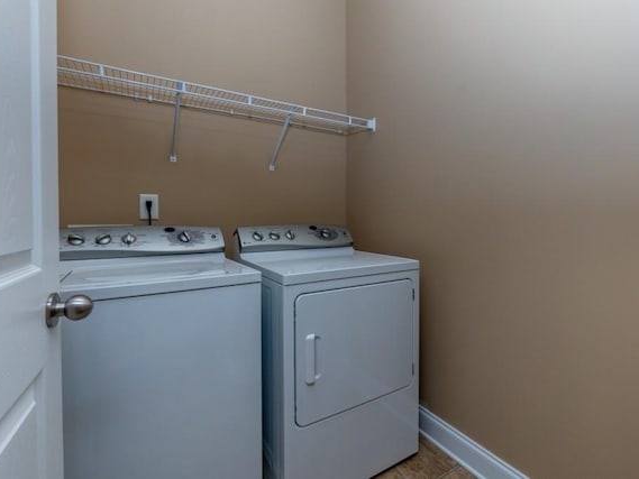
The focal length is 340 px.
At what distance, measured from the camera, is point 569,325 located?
3.84 ft

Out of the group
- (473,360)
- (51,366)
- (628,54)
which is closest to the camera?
(51,366)

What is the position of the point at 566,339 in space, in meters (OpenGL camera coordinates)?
(0.87, -0.35, -1.18)

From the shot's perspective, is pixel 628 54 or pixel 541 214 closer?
pixel 628 54

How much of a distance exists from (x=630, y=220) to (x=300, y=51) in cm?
188

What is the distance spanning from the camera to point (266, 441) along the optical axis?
4.60 feet

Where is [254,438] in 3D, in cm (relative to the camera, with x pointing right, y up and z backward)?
(-24, -73, -124)

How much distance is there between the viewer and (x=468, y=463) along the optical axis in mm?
1501

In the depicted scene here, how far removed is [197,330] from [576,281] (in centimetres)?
129

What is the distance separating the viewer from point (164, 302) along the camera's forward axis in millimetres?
1071

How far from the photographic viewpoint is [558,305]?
120 centimetres

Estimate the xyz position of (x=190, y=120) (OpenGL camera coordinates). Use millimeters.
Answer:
(-672, 620, -1784)

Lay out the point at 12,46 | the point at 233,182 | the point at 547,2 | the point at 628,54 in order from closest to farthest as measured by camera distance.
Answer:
the point at 12,46, the point at 628,54, the point at 547,2, the point at 233,182

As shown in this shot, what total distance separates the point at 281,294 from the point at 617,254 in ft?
3.59

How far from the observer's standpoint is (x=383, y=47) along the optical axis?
76.9 inches

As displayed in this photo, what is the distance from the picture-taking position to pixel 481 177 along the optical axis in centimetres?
144

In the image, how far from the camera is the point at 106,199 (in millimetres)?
1607

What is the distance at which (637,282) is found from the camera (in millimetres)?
1006

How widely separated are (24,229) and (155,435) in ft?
2.67

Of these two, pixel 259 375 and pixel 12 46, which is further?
pixel 259 375

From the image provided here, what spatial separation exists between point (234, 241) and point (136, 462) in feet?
3.14

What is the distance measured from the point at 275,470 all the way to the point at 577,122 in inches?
65.3

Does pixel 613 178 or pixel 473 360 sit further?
pixel 473 360
